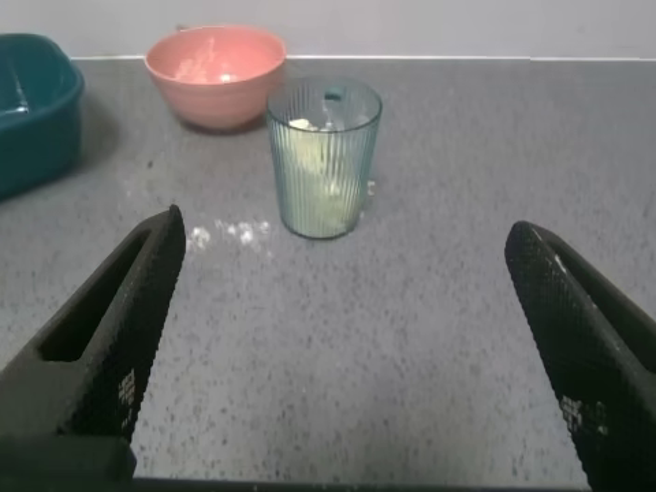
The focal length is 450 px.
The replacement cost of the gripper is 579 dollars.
Q: What's the span of the ribbed translucent blue-green plastic cup at pixel (323, 156) along its longest direction?
A: About 5.2 inches
Q: Give me the depth of the ribbed translucent blue-green plastic cup at pixel (323, 156).
A: About 12.3 inches
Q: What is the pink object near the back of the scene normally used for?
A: Holding or serving food
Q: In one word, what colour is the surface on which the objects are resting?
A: Grey
Q: Give me the width of the ribbed translucent blue-green plastic cup at pixel (323, 156), please.
A: About 2.9 inches
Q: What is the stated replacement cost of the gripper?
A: The stated replacement cost of the gripper is 579 dollars.
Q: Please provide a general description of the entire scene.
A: A speckled countertop holds a pink bowl, a ribbed translucent tumbler with pale contents, and a teal container partly visible at the left edge. Some whitish residue lies on the surface near the tumbler, and a pale wall stands behind. Two dark gripper fingers extend into view from the lower left and lower right.
